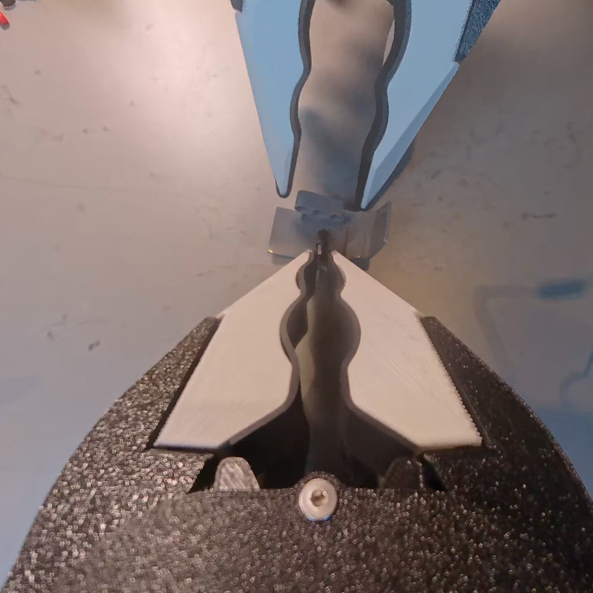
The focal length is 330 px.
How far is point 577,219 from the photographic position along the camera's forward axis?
0.481ft

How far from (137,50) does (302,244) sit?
15.3cm

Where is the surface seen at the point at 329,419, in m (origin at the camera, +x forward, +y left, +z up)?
(0.140, -0.015, -0.052)

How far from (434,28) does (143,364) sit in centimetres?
17.1

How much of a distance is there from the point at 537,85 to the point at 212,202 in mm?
186

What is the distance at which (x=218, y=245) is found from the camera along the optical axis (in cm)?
16.4

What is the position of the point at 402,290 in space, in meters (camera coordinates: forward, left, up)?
(0.149, -0.050, 0.003)

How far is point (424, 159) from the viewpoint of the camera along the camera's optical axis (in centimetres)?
16.3

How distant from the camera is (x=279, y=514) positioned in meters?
0.05

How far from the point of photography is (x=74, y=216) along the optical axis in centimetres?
17.5

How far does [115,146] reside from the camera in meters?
0.18

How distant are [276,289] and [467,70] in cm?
17.1

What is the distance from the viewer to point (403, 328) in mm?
91

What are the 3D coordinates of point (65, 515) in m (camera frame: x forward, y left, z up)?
(0.058, 0.036, -0.035)

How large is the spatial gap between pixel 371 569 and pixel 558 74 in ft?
0.79

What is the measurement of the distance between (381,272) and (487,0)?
0.10 metres

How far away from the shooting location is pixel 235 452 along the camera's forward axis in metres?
0.07

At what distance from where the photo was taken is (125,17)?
0.664 ft
